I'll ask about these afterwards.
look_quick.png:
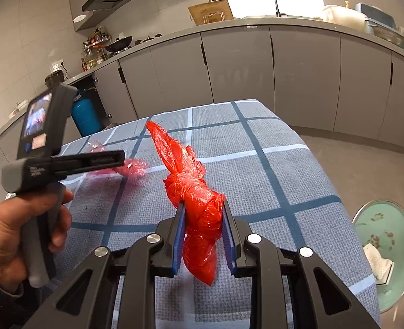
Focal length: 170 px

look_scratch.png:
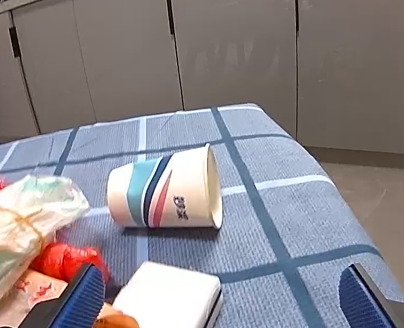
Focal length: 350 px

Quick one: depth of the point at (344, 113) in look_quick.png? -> 0.791 metres
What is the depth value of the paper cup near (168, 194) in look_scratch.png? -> 0.261 metres
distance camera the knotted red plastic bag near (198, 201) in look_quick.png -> 0.113 metres
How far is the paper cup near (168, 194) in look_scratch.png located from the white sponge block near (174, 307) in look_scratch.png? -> 0.093 metres
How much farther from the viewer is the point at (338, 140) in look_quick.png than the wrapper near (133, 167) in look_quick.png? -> 0.684 metres
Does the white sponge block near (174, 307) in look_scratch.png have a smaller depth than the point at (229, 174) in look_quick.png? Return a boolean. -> true
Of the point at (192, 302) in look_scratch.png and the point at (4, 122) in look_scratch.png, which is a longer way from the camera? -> the point at (4, 122) in look_scratch.png
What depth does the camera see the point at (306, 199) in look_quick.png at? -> 0.163 metres
